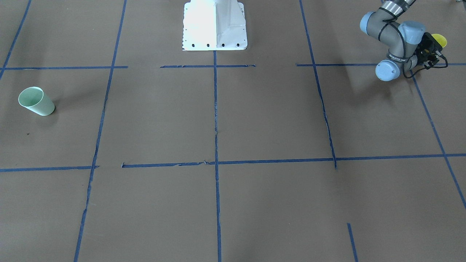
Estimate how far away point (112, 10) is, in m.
1.091
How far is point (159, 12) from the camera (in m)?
1.104
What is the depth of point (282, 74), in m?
1.002
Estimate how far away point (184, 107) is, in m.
0.916
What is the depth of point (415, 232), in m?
0.771
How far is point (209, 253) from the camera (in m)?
0.724
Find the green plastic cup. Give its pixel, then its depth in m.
(33, 98), 0.850 m
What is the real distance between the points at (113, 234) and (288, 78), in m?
0.799
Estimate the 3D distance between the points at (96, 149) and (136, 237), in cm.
32.4
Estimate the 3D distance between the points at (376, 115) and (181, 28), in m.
0.854
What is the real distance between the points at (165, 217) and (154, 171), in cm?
14.8
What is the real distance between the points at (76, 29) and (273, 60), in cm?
83.1
